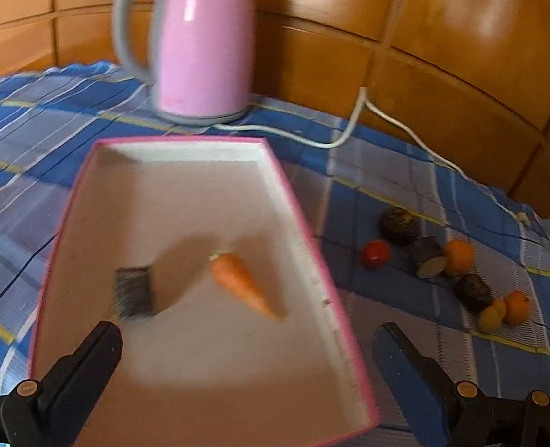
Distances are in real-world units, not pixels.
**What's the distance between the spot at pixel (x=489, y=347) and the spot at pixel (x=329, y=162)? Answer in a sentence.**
The 3D distance between the spot at pixel (x=489, y=347) and the spot at pixel (x=329, y=162) comes to 0.292 metres.

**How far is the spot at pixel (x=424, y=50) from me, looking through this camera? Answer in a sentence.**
The distance from the camera to the spot at pixel (x=424, y=50) is 0.417 metres.

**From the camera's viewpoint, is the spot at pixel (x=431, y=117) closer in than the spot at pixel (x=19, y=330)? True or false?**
False.

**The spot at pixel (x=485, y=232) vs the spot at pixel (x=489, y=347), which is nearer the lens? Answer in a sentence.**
In the comparison between the spot at pixel (x=485, y=232) and the spot at pixel (x=489, y=347), the closer to the camera is the spot at pixel (x=489, y=347).

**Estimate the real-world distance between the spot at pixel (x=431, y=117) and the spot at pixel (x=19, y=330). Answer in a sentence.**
A straight line from the spot at pixel (x=431, y=117) to the spot at pixel (x=19, y=330) would be 0.640 metres long.

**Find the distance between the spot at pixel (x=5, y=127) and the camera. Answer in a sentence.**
The spot at pixel (x=5, y=127) appears at a camera distance of 0.334 metres.

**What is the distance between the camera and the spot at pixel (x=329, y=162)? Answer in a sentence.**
The distance from the camera to the spot at pixel (x=329, y=162) is 0.386 metres.

